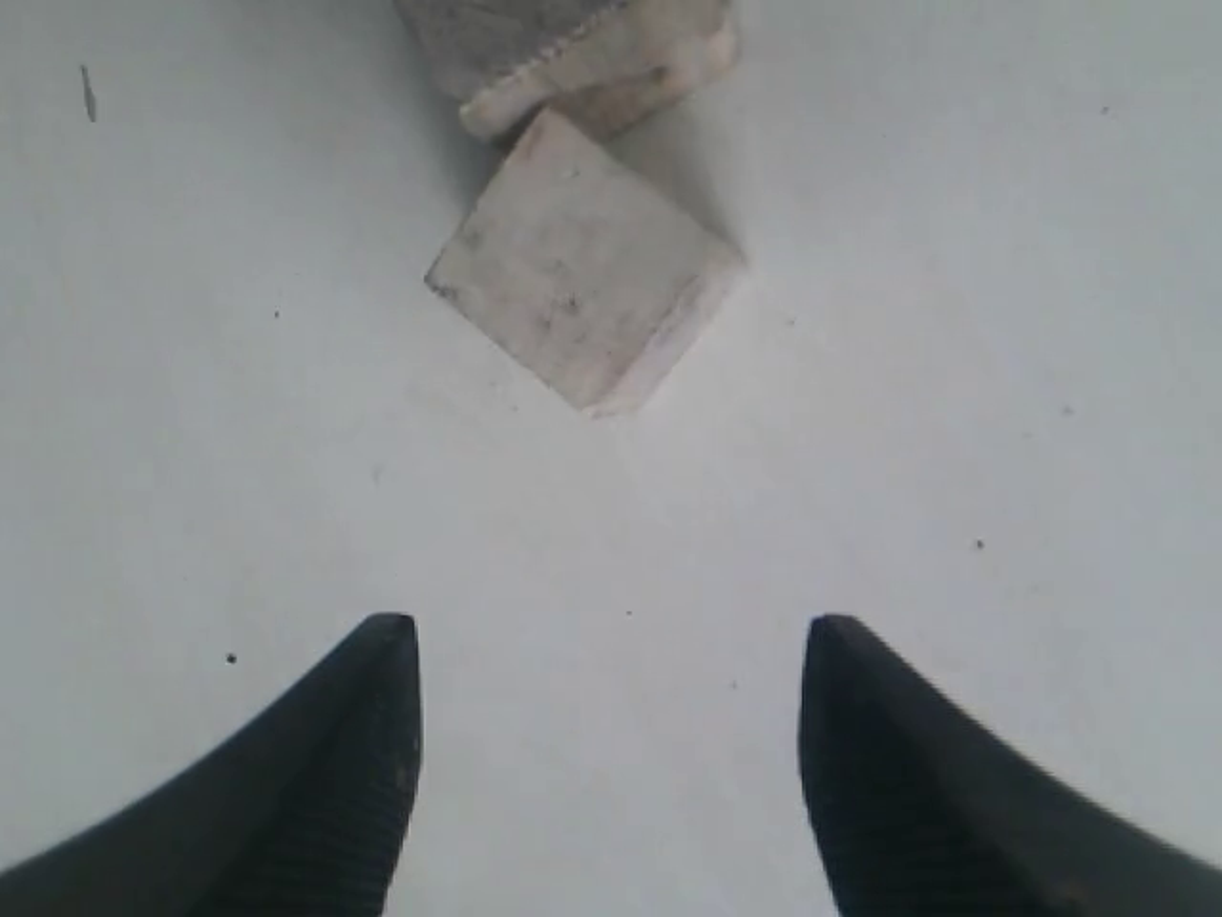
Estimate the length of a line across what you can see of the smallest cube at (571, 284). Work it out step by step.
True size: about 3.5 cm
Opposite edges: (516, 356), (648, 186)
Size in the image = sqrt((648 - 516)^2 + (356 - 186)^2) = 215 px
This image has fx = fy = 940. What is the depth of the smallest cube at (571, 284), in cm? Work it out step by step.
Distance = focal length * true size / size in the image = 940 * 3.5 / 215 = 15.3 cm
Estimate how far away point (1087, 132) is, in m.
0.175
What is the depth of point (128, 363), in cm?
22.6
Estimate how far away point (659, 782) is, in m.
0.200
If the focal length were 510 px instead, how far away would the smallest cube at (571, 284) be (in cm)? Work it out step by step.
Distance = focal length * true size / size in the image = 510 * 3.5 / 215 = 8.3 cm
